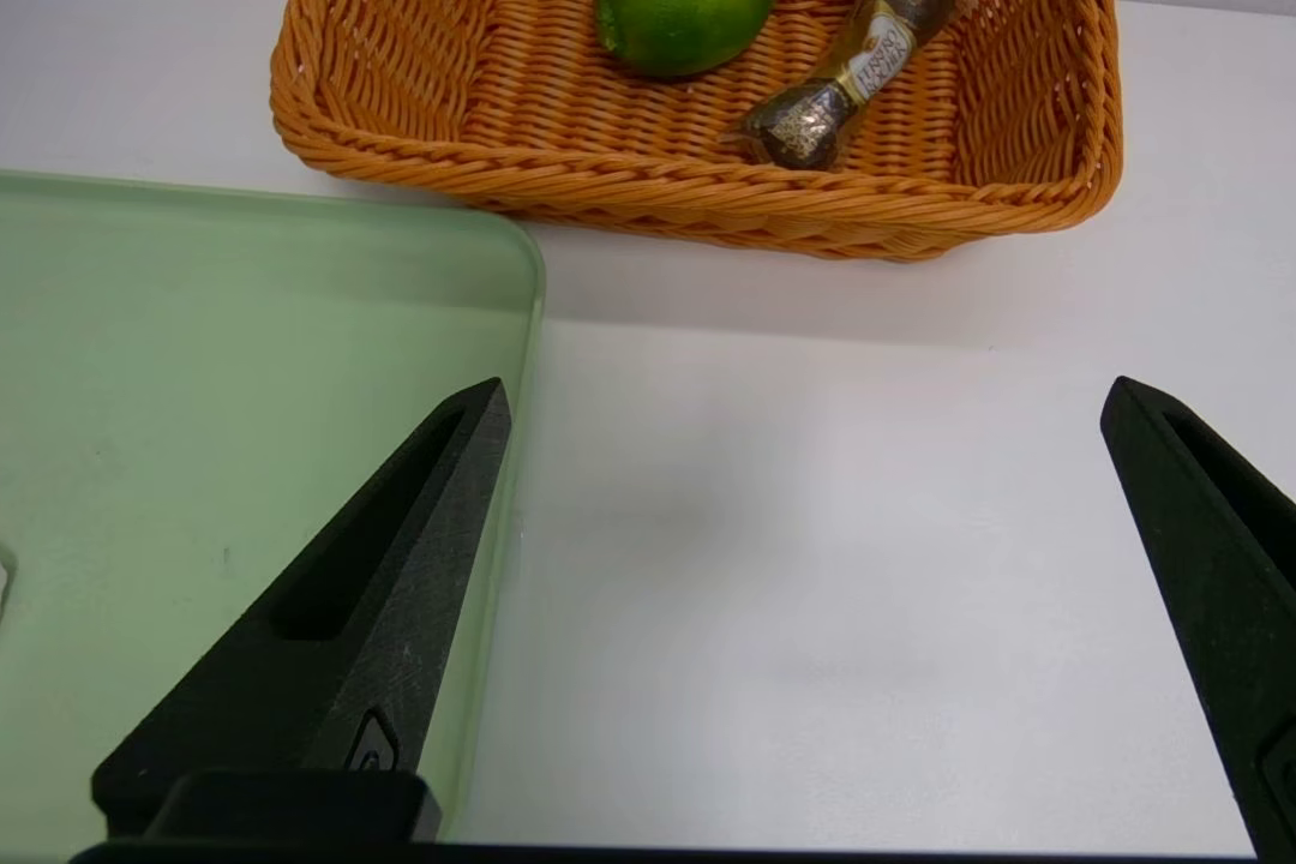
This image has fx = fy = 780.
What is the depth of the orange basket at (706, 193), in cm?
26.8
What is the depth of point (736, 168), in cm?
26.2
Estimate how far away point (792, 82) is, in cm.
33.3
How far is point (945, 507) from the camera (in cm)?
32.0
